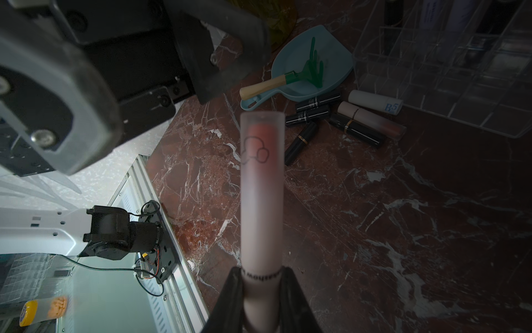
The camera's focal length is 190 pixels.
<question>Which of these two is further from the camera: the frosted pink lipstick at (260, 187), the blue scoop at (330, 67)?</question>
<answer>the blue scoop</answer>
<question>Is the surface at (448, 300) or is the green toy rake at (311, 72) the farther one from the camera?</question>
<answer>the green toy rake at (311, 72)</answer>
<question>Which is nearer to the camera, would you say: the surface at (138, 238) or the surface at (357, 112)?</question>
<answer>the surface at (357, 112)</answer>
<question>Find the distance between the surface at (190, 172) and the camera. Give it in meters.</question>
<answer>~0.468 meters</answer>
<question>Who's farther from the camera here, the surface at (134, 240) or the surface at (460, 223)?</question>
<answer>the surface at (134, 240)</answer>
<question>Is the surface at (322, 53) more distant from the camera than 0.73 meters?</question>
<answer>nope</answer>
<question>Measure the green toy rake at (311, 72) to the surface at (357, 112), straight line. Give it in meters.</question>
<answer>~0.122 meters</answer>
